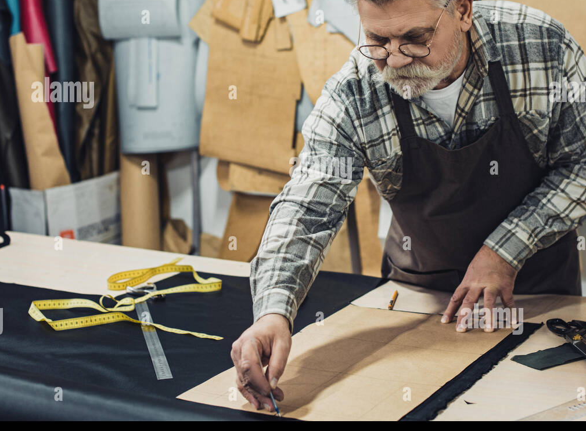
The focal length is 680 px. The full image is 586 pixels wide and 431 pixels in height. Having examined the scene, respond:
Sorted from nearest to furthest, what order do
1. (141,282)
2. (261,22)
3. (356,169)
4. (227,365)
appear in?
(227,365) < (356,169) < (141,282) < (261,22)

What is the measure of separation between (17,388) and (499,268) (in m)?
0.91

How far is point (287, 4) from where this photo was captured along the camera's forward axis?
2630 mm

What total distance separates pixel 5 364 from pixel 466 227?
3.18 feet

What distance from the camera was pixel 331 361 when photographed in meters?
1.17

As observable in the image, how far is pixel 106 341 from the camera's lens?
4.32 feet

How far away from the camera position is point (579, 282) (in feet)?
5.51

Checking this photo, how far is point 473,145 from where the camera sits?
4.55 ft

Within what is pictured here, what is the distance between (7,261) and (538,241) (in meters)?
1.40

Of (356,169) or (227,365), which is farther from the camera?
(356,169)

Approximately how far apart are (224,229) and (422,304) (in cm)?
184

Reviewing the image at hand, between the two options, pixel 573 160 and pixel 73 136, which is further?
pixel 73 136

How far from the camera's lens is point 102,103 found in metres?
3.15

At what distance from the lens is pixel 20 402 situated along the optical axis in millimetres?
1074

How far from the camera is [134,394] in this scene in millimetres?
1024

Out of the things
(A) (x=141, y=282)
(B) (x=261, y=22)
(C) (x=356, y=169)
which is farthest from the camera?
(B) (x=261, y=22)

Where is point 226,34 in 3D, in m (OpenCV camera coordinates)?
(-0.28, -0.76, 2.82)

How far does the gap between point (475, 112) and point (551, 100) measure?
0.16 m

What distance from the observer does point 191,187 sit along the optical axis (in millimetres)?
3296

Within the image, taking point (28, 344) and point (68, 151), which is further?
point (68, 151)

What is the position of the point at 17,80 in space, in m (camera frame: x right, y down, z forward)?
(-1.12, -0.55, 2.78)

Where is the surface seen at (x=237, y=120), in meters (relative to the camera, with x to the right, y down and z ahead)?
(-0.23, -0.40, 2.86)
